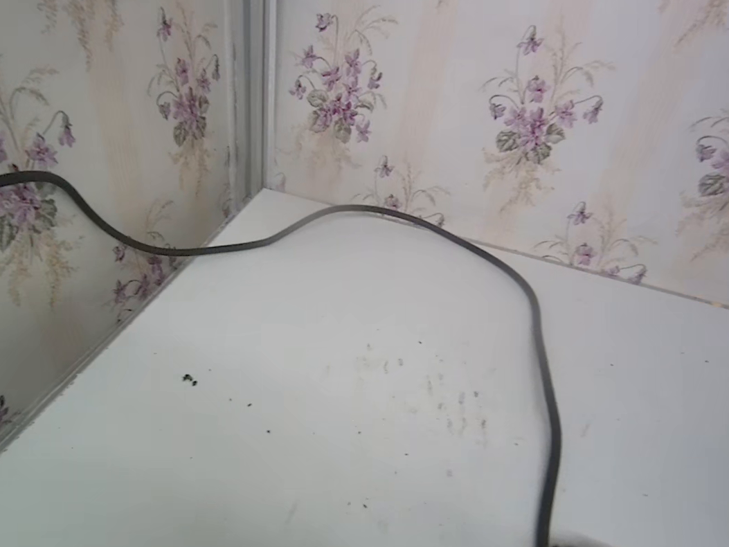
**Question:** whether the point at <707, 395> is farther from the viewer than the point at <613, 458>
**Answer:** Yes

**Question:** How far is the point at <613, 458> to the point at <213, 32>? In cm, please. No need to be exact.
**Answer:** 53 cm

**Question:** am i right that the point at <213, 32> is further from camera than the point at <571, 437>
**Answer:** Yes

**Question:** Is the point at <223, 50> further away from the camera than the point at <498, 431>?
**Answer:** Yes

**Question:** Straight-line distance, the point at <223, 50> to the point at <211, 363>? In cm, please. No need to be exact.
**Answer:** 35 cm

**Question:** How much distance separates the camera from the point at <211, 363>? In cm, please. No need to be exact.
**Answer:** 36 cm

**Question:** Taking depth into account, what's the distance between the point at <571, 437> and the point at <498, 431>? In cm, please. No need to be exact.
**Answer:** 6 cm

